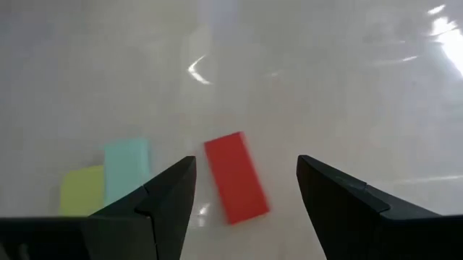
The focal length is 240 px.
Which way across the photo must the red block at 235,175 be dragged so that it reaches the teal block at 127,170? Answer right or left. -> left
Imagine someone sliding the yellow-green block at 82,189 over to the red block at 235,175. Right or left, in the image? -> right
